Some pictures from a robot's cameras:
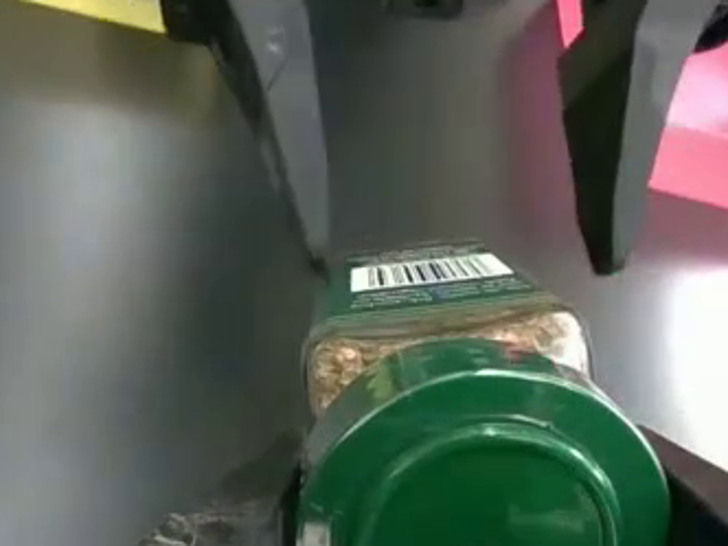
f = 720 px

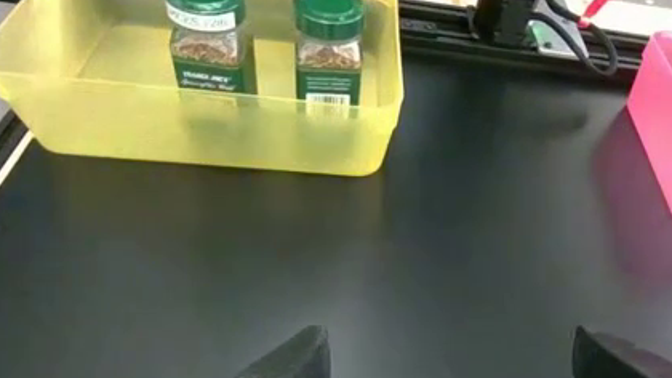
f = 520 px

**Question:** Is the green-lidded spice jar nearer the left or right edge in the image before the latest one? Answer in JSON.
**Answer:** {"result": "right"}

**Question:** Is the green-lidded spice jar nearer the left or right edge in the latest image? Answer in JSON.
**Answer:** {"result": "left"}

